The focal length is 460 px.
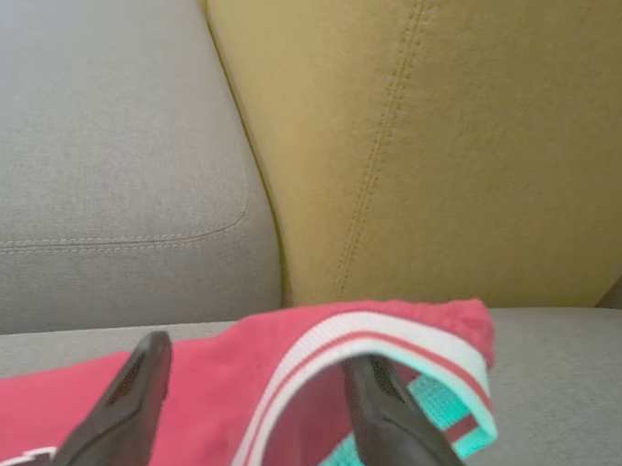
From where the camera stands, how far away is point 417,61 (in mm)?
293

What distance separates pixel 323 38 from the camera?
362mm

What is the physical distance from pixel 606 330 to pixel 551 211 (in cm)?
9.3

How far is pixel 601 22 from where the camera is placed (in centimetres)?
28.7

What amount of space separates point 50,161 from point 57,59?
0.782 ft

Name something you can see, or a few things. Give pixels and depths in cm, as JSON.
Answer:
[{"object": "yellow back cushion", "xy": [488, 122], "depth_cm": 31.2}]

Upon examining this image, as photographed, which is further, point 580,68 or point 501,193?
point 501,193

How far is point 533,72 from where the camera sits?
29.7cm

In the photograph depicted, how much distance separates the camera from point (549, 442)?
0.224 m

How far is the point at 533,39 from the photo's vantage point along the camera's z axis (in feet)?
0.937

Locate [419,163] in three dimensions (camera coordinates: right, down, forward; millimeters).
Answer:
(71, -45, 326)

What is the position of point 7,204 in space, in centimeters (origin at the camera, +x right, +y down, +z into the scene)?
(-24.7, -2.5, 34.9)

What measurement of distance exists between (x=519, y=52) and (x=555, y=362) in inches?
7.10

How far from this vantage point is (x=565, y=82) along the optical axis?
0.304m

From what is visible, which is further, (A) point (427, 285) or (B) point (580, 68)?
(A) point (427, 285)

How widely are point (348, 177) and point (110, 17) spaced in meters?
0.602

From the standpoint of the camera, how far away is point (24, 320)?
34.0 centimetres

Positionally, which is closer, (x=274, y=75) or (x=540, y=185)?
(x=540, y=185)
